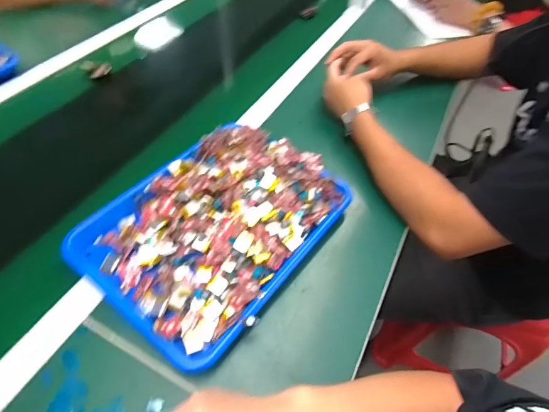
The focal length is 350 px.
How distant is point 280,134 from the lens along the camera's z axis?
0.637 m

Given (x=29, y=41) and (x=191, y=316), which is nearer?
(x=191, y=316)

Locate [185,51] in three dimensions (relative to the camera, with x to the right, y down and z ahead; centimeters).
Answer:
(-32.0, -55.8, 126.5)

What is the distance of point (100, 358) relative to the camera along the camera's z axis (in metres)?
0.383

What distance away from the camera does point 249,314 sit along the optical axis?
1.275 ft

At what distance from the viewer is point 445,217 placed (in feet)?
1.486

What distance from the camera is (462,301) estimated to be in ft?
2.263

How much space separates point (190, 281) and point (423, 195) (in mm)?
324

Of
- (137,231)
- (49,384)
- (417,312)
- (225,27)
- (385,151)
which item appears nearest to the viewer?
(49,384)

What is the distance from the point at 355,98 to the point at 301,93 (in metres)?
0.130

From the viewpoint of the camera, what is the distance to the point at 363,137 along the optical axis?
1.784ft

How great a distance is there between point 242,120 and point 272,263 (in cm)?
30.8

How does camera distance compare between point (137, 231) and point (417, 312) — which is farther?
point (417, 312)

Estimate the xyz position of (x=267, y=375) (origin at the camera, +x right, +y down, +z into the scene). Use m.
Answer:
(-0.007, 0.186, 0.385)

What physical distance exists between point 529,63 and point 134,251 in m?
0.728

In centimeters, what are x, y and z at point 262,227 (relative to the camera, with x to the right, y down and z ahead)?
(-1.6, 2.8, 45.6)

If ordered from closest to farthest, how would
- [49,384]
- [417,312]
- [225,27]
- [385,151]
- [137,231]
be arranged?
[49,384], [137,231], [385,151], [417,312], [225,27]

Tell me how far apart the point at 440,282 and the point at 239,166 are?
505 millimetres

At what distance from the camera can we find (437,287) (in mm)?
748

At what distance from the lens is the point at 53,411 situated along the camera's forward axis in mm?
350

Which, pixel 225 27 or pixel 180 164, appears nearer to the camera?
pixel 180 164

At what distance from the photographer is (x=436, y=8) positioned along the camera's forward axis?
927mm

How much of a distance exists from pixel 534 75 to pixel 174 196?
648 millimetres
